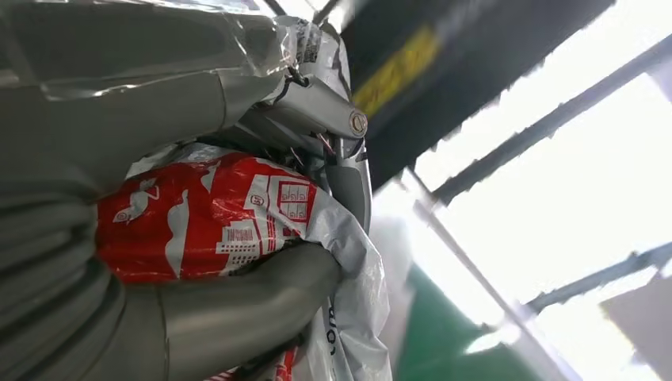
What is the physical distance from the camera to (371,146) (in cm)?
32.6
